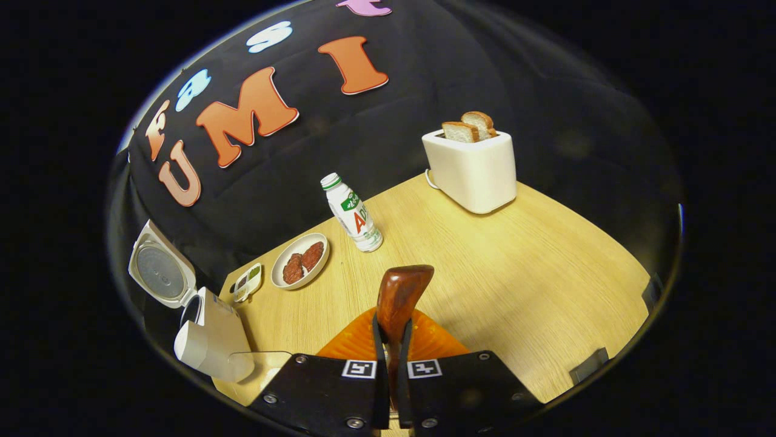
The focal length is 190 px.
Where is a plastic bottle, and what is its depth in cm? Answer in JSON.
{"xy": [354, 212], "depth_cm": 35.6}
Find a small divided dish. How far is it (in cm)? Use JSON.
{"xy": [247, 283], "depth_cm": 50.4}
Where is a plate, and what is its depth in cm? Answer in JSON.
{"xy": [288, 257], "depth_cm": 52.6}
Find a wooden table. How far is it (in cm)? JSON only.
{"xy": [515, 267], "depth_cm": 24.0}
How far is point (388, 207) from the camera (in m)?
0.546
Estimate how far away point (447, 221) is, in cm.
39.3
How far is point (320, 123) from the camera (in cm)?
50.8
